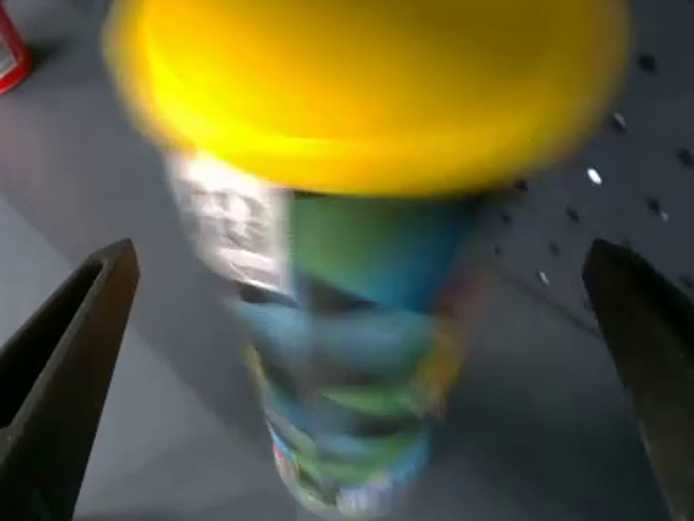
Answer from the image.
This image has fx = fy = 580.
Give me the range from the camera to the spot at (215, 341). Answer in mm.
268 mm.
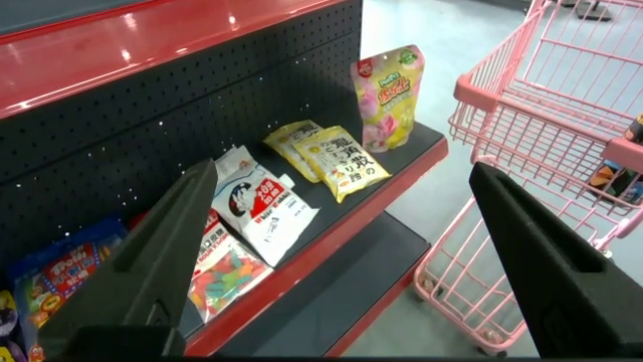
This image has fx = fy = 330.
Give me the range from the camera to the spot at (272, 150). Answer in mm.
706 mm.
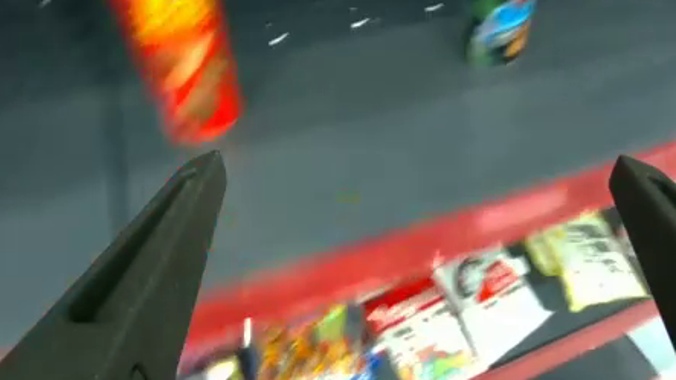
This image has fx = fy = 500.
Give me the range from the camera to the spot at (402, 11). Answer in mm.
573 mm.
